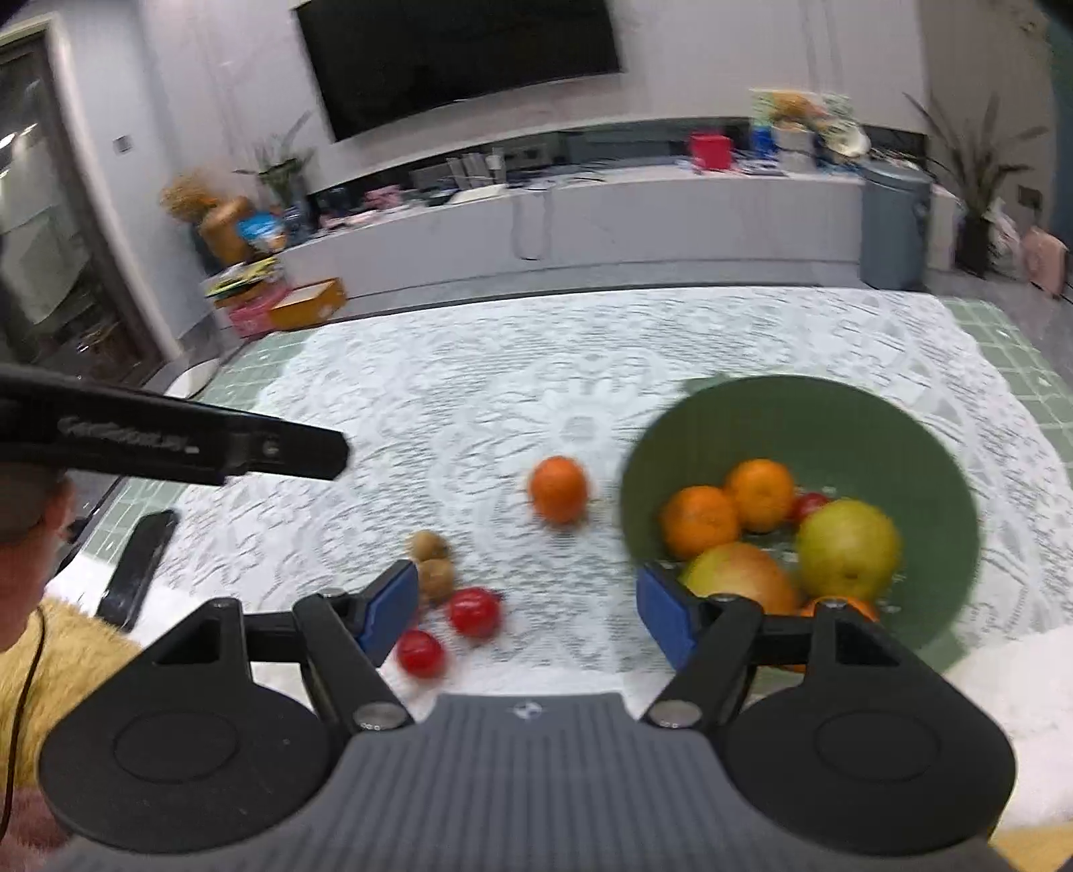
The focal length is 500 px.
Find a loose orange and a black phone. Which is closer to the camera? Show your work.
Loose orange: at (558, 488), depth: about 32.2 cm
Black phone: at (138, 567), depth: about 38.7 cm
Depths: 32.2 < 38.7
Answer: loose orange
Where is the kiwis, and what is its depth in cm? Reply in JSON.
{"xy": [436, 567], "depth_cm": 30.8}
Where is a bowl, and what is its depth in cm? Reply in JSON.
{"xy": [839, 416], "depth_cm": 27.0}
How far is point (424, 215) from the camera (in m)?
1.72
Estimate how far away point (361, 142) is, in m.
1.77
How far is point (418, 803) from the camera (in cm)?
3.8
